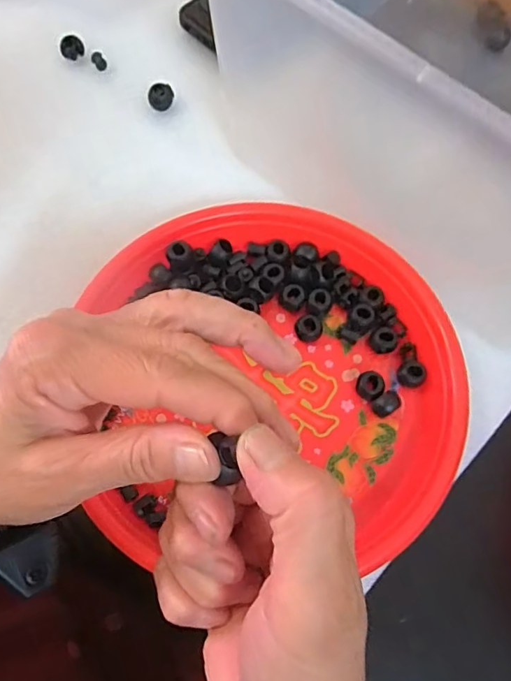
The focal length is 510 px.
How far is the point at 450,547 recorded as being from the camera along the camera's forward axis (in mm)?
512

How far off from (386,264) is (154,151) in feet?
0.638

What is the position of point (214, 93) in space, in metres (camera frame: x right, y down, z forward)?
(-0.033, -0.177, 0.422)

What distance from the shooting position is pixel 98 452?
0.162 metres

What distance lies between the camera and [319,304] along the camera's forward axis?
1.134 feet

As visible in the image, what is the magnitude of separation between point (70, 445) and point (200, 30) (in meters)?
0.385

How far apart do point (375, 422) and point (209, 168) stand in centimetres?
21.9

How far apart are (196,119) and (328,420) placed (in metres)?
0.251

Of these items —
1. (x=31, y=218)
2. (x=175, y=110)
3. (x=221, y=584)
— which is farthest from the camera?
(x=175, y=110)

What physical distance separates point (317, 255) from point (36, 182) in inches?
8.48

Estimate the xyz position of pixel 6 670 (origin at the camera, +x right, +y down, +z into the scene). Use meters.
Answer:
(-0.137, 0.183, 0.248)

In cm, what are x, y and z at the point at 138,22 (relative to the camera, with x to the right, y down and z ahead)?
(-9.6, -24.1, 44.9)

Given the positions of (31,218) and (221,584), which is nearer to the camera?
(221,584)

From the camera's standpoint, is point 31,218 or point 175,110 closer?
point 31,218

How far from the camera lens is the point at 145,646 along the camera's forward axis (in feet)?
1.122

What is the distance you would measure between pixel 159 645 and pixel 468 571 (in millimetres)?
316

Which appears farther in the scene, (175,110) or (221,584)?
(175,110)

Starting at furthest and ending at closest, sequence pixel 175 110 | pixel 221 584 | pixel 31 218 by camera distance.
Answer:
pixel 175 110, pixel 31 218, pixel 221 584

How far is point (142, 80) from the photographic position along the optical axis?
0.423 metres

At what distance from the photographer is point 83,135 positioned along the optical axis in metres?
0.413

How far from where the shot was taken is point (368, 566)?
0.268 meters

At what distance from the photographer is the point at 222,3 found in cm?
38.2

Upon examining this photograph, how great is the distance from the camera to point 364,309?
34.4 cm
